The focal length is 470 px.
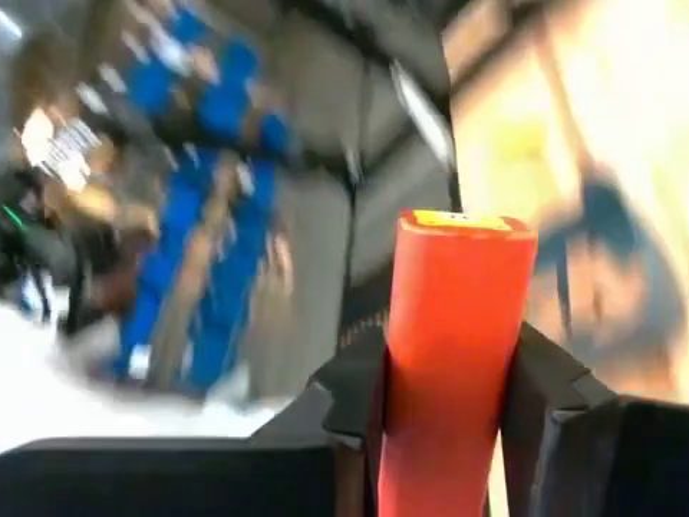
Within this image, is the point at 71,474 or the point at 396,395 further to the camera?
the point at 396,395

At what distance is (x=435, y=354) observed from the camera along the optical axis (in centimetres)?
8.6

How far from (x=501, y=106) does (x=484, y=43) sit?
0.155 metres

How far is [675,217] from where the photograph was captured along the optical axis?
1.203 feet

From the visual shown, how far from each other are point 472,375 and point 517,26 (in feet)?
2.381

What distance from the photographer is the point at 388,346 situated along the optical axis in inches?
3.65

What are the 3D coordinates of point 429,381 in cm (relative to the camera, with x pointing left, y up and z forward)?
(-1.6, -2.3, 8.8)

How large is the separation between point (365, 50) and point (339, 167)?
27.4 centimetres

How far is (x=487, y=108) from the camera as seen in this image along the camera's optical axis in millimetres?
678

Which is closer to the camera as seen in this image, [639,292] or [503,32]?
[639,292]

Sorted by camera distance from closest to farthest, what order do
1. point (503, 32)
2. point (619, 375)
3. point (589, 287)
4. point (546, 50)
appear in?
point (619, 375) → point (589, 287) → point (546, 50) → point (503, 32)

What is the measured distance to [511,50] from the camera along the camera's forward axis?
67.9 cm

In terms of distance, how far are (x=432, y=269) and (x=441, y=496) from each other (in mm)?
50

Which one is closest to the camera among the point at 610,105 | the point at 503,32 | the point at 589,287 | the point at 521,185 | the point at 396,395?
the point at 396,395

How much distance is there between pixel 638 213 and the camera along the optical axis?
1.304 feet

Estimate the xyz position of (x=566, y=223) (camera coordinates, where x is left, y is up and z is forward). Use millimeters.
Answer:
(-216, 34, 440)

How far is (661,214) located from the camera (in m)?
0.379

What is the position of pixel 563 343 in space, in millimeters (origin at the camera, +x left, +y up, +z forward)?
(-191, -75, 395)

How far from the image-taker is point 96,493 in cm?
3.8

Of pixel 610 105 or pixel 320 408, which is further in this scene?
pixel 610 105

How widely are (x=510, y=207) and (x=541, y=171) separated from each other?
5.4cm

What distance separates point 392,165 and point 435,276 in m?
0.826

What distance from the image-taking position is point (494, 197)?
58.1 cm
